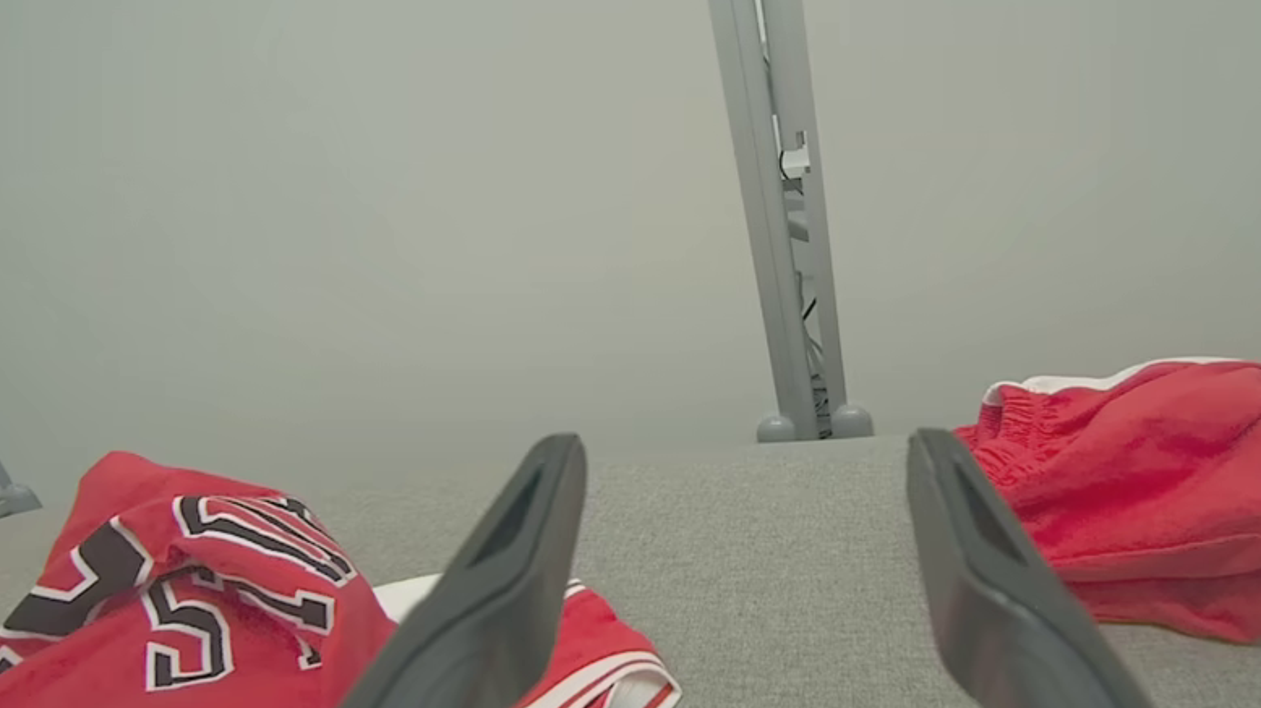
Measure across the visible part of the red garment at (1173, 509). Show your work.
Real span ~ 10.2 cm
Edge pixels: (1154, 364), (1189, 632)
Span in the image = sqrt((1189 - 1154)**2 + (632 - 364)**2) = 270 px
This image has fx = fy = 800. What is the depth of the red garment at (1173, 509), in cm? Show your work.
Distance from the camera = focal length * real span / span in the image = 800 * 10.2 / 270 = 30.2 cm
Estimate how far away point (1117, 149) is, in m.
0.624
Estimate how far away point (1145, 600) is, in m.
0.274
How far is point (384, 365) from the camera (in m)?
0.791
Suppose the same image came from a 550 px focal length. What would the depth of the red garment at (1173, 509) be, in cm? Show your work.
Distance from the camera = focal length * real span / span in the image = 550 * 10.2 / 270 = 20.8 cm
